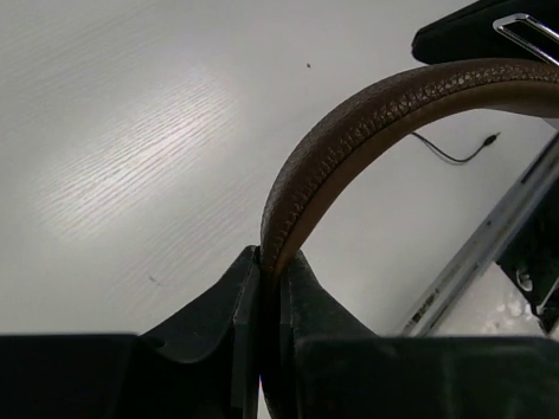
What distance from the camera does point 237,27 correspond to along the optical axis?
483 millimetres

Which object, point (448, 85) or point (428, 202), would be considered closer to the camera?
point (448, 85)

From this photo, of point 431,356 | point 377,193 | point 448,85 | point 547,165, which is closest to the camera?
point 431,356

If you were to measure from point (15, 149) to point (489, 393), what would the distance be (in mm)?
420

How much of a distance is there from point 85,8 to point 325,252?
32.1 centimetres

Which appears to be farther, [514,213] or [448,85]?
[514,213]

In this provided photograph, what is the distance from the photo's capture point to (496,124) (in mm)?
583

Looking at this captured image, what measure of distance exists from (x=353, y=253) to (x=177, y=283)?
0.175 metres

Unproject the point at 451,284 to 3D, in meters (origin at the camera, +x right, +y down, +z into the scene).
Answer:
(0.185, 0.081, 0.493)

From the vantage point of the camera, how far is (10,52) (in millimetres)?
396

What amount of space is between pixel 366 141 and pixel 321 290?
38 mm

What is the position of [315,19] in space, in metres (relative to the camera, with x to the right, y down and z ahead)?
(0.041, -0.216, 0.523)

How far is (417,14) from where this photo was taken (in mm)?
585

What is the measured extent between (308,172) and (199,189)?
1.044 feet

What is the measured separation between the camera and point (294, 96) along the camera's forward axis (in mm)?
487

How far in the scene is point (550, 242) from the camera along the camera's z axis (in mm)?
546

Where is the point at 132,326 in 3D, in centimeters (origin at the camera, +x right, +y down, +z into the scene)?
(-11.9, 9.4, 37.6)

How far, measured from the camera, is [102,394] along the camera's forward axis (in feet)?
0.110

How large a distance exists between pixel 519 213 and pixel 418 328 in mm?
208

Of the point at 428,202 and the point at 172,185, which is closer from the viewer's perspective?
the point at 172,185

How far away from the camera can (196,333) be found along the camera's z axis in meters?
0.080

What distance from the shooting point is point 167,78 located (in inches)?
17.38

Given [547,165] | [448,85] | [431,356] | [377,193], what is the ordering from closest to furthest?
[431,356] < [448,85] < [377,193] < [547,165]
